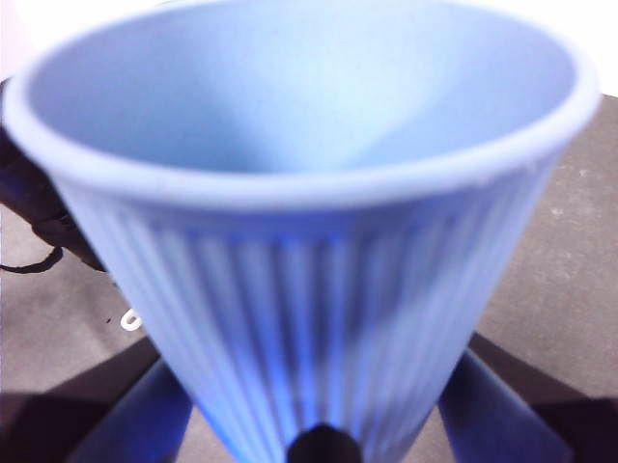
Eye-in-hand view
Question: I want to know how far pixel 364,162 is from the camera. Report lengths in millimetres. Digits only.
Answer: 115

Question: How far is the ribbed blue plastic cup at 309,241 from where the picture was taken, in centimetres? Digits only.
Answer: 4.8

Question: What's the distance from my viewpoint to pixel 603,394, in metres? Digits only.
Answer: 0.369

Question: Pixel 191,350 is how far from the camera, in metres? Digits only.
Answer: 0.066

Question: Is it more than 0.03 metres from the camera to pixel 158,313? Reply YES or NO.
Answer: YES

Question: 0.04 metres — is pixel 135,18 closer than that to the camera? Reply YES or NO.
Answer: NO

